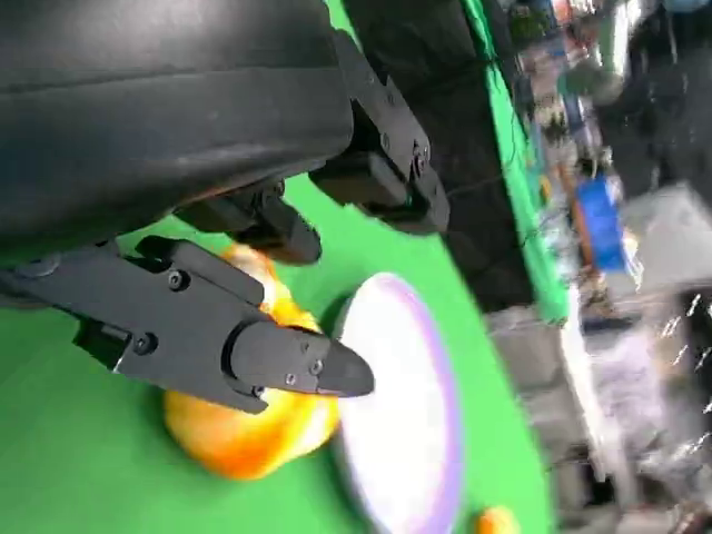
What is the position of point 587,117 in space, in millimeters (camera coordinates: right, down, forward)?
(1317, -887, 2535)

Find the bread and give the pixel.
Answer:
[250,427]

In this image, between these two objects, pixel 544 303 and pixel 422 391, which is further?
pixel 544 303

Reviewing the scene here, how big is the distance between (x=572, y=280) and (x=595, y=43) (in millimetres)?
877

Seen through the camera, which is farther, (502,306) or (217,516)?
(502,306)

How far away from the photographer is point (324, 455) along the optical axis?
0.261 meters

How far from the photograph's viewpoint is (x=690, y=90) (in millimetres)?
2157

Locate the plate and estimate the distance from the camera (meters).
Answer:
[406,423], 0.362 meters

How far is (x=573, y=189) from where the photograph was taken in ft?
3.789

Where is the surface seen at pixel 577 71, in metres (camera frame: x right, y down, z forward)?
(0.761, -0.698, 1.530)

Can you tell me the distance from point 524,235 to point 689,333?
5.105 meters

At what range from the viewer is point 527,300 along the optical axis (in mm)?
1150

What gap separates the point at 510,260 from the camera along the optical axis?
109.8 centimetres

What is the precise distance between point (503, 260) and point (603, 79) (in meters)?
0.858

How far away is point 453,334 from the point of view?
54.0cm

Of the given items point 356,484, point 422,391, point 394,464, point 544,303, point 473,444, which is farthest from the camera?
point 544,303

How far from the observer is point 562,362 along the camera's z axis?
1.301 meters

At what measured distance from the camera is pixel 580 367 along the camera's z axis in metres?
1.456

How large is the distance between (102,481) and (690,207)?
1887 mm
